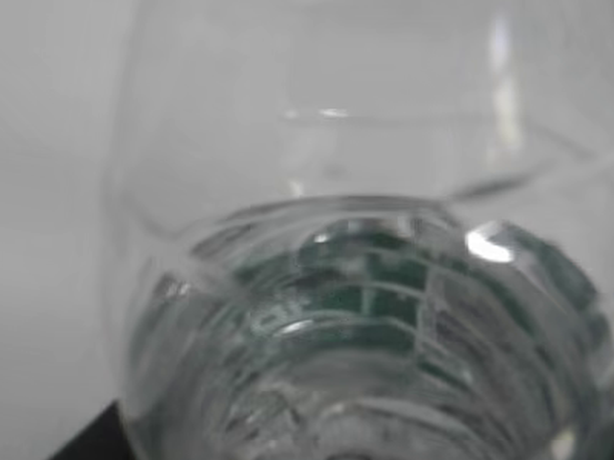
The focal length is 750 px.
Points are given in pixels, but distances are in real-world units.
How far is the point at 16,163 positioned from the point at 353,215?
125 millimetres

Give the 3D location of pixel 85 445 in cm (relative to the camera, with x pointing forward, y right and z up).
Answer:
(9.4, -2.7, -2.6)

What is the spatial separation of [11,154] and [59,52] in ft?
0.258

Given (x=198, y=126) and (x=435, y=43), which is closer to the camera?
(x=198, y=126)

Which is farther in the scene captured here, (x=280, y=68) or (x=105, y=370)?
(x=280, y=68)

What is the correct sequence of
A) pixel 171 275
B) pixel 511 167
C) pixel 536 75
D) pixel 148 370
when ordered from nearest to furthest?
pixel 148 370
pixel 171 275
pixel 511 167
pixel 536 75

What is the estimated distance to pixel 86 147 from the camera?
0.283 m

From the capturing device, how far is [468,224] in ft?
0.798

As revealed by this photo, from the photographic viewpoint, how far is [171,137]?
28.7cm

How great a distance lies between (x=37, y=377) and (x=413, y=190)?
13.0 cm

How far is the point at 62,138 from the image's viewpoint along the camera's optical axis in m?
0.288

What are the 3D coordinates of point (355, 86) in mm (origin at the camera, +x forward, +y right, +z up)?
(312, 20, 60)

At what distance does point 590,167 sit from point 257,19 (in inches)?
6.80

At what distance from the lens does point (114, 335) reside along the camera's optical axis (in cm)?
21.3

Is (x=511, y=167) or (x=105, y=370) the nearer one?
(x=105, y=370)

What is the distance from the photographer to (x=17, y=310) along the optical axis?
0.725 feet

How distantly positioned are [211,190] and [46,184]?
57mm

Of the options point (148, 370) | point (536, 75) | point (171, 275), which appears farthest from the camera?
point (536, 75)

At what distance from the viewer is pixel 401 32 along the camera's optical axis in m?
0.348

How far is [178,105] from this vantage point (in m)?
0.304

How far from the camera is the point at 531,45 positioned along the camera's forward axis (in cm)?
33.5

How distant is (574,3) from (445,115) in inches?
4.90

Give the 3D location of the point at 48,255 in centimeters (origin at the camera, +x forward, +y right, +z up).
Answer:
(23.8, -7.9, -0.8)
